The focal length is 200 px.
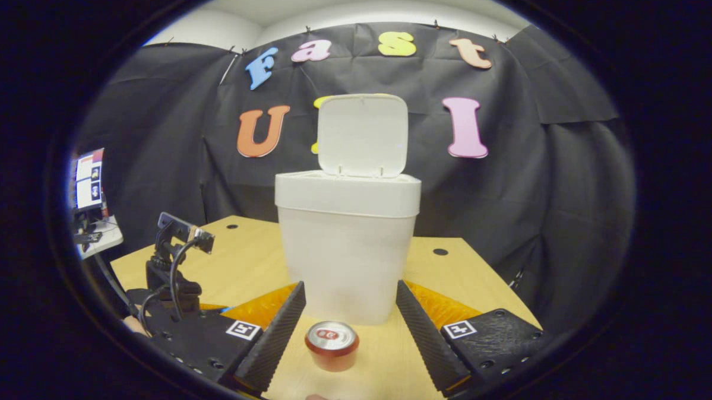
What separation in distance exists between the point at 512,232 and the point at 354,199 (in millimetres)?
832

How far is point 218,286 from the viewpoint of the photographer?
0.320 meters

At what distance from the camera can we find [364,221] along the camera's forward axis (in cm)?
22.2

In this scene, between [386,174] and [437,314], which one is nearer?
[437,314]

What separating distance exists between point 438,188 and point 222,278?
789 millimetres

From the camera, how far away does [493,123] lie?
1.861ft

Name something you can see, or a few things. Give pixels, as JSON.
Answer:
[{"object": "stand", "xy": [177, 250]}]

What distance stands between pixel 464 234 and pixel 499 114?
62.0 cm

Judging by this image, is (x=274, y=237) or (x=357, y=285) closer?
(x=357, y=285)

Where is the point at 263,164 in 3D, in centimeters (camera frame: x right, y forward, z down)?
(-43.9, 81.6, -19.6)

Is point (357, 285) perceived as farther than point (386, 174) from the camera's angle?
No

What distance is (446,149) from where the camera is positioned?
64.9 centimetres

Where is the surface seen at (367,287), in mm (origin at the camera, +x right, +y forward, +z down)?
(17, 248, 143)

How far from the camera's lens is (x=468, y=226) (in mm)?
690

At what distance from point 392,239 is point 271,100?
0.971 metres

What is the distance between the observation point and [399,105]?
343 millimetres

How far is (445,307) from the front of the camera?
0.301 feet

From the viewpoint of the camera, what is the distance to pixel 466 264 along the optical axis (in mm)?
486
